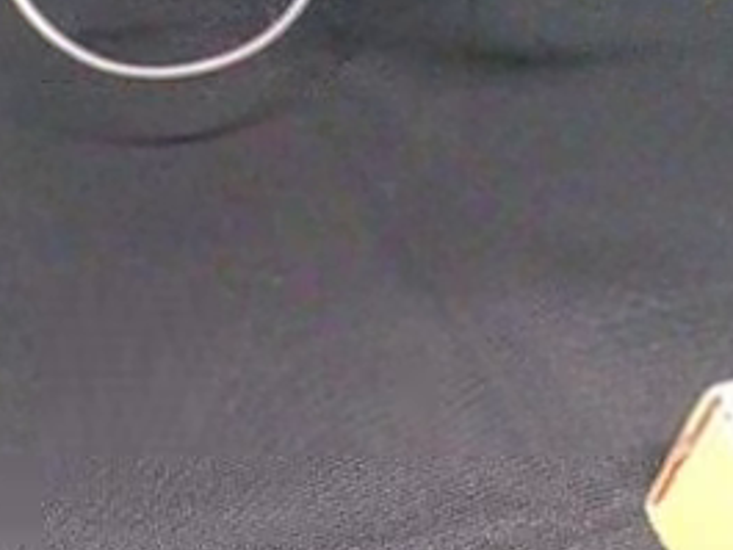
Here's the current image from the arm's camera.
Question: How much distance separates the camera from the spot at pixel (482, 1)? Use centimeters.
Answer: approximately 36.8 centimeters

Question: What is the distance between the spot at pixel (482, 1) and the spot at pixel (333, 341), measured point to point? Use centimeters.
Answer: approximately 15.6 centimeters

Question: For this image, determine the depth of the spot at pixel (195, 523). Use centimeters.
Answer: approximately 21.8 centimeters

Question: Which is at less depth: the spot at pixel (410, 53) or the spot at pixel (84, 272)?
Answer: the spot at pixel (84, 272)

Question: Distance of the spot at pixel (333, 341) from the lens? Use centimeters.
Answer: approximately 25.8 centimeters

Question: I want to know how far the spot at pixel (399, 23) is from the camera. Use centimeters.
Answer: approximately 35.4 centimeters

Question: What's the distance from my viewpoint to the spot at pixel (219, 236)? Use centimeters.
Answer: approximately 27.8 centimeters

